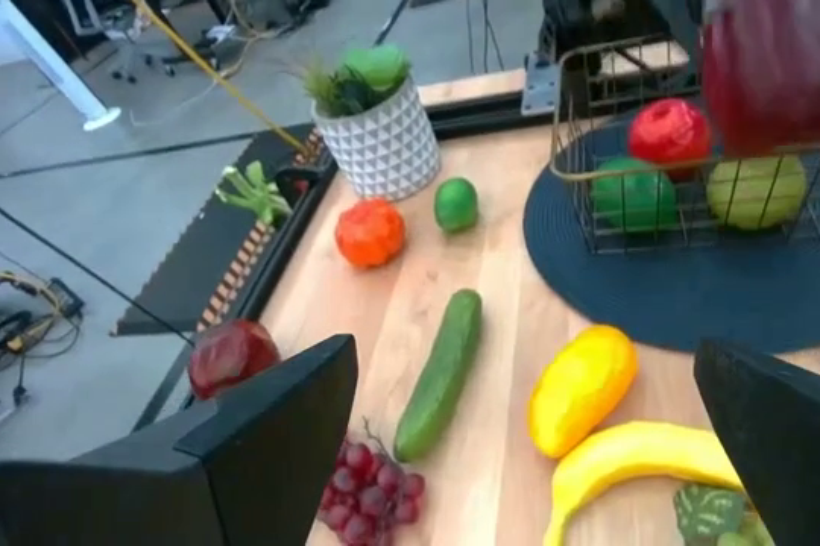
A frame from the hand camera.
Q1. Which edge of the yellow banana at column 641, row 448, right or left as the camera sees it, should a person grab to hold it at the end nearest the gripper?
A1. Left.

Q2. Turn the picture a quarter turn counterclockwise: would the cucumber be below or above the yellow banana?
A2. Below.

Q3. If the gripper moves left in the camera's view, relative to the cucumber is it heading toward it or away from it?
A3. Toward it.

